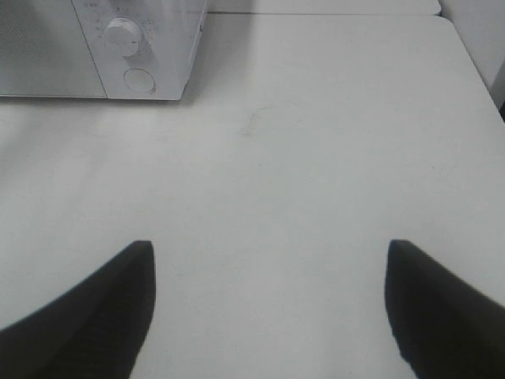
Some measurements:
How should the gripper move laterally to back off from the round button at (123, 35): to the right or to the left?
Right.
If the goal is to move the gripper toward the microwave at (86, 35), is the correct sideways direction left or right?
Left.
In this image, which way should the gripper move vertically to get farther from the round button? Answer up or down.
Down.
